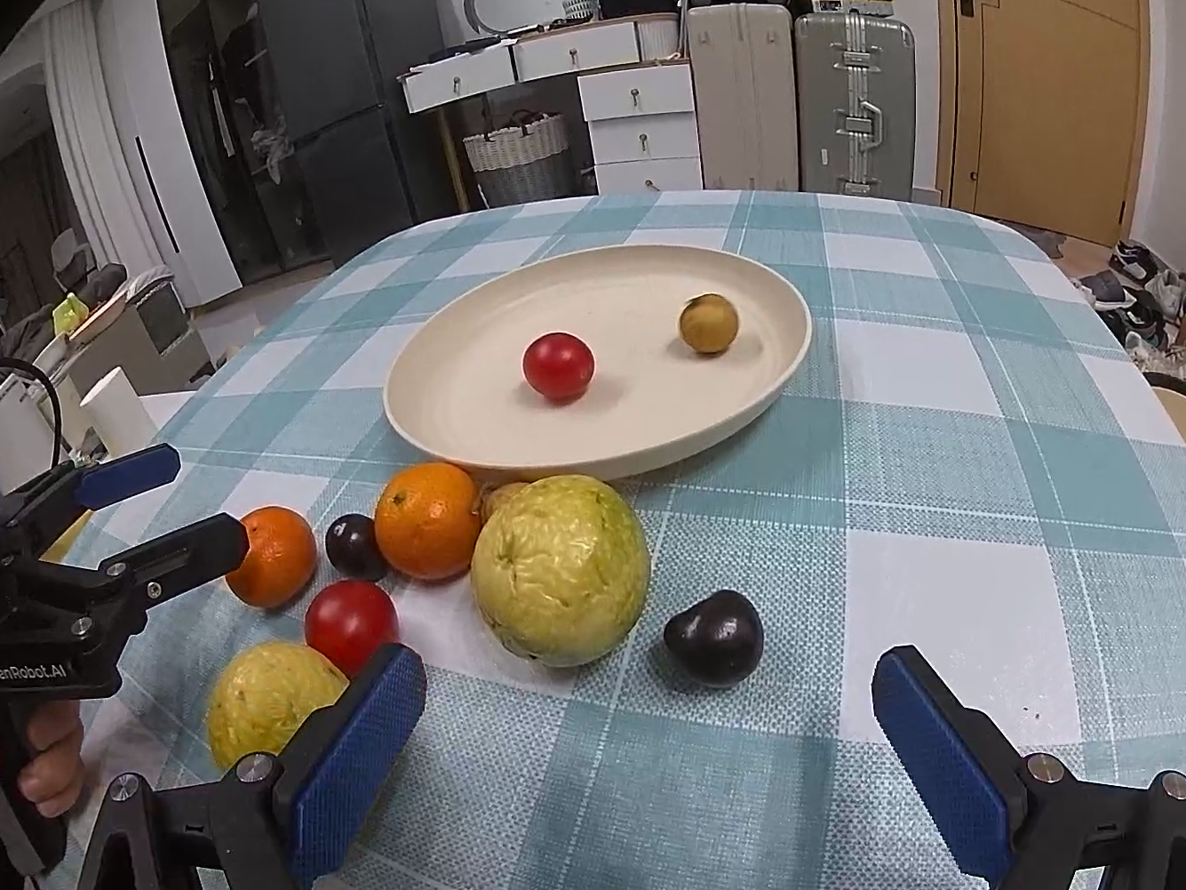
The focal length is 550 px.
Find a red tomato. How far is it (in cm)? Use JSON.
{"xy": [558, 364], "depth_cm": 23.5}
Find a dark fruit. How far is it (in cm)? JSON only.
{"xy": [715, 636], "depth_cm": 13.8}
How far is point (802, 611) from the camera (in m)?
0.16
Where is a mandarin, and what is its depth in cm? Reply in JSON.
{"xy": [274, 556], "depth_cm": 17.2}
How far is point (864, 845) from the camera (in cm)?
11.1
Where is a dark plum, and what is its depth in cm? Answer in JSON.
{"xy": [355, 547], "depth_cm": 17.9}
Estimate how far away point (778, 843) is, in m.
0.12
